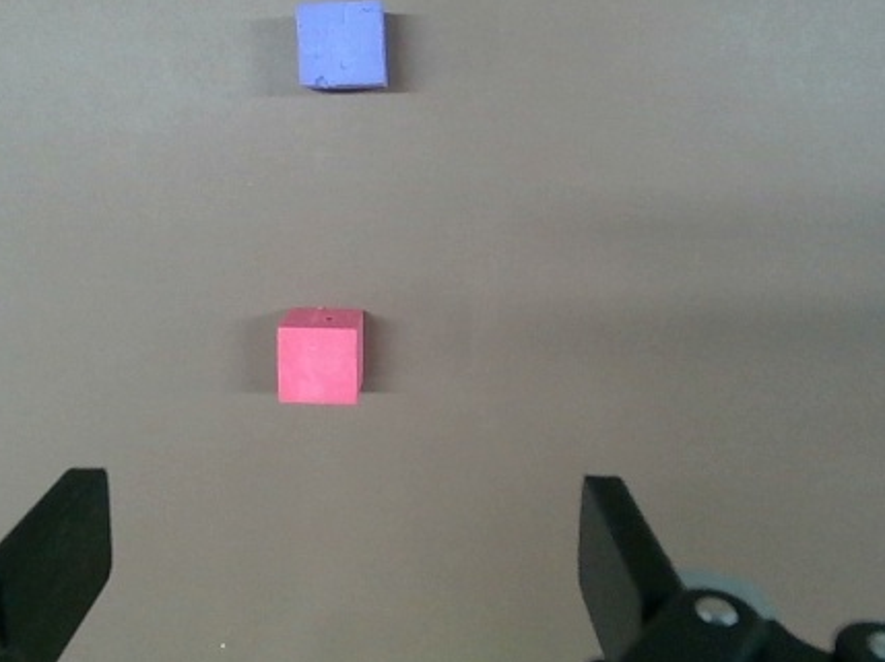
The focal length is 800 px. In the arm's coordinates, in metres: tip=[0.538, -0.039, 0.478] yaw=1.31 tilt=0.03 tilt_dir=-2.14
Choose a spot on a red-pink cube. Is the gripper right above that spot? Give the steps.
Red-pink cube: pixel (320, 355)
Going straight down, the gripper lands at: (403, 249)
Error right in the picture ≈ -0.062 m
Error up in the picture ≈ -0.073 m
Picture right, in the arm's axes = (cos(yaw), sin(yaw)) = (cos(1.31), sin(1.31)) = (0.258, 0.966)
Picture up, in the arm's axes = (-sin(yaw), cos(yaw)) = (-0.966, 0.258)
Move = error right × picture right + error up × picture up = -0.062 × (0.258, 0.966) + (-0.073) × (-0.966, 0.258) = (0.055, -0.079) m
Goal = tip + move = (0.538, -0.039) + (0.055, -0.079) = (0.593, -0.118) m
Length of the move = √(0.055² + (-0.079)²) = 0.096 m
Lined up (within 0.02 m)? 0.096 ≥ 0.02, so no
